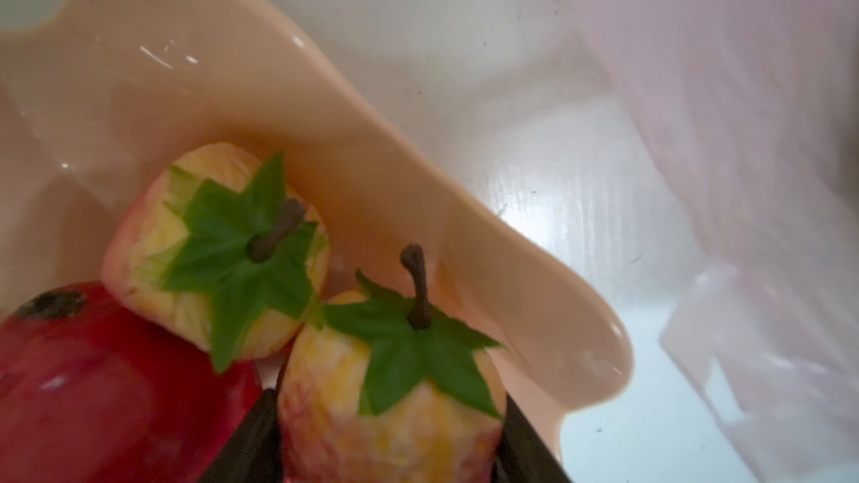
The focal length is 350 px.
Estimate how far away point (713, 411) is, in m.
0.162
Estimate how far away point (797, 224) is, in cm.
12.4
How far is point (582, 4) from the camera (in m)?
0.104
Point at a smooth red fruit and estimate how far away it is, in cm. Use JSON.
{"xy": [93, 415], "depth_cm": 8.1}
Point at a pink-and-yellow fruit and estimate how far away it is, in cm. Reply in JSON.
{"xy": [396, 467], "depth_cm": 6.5}
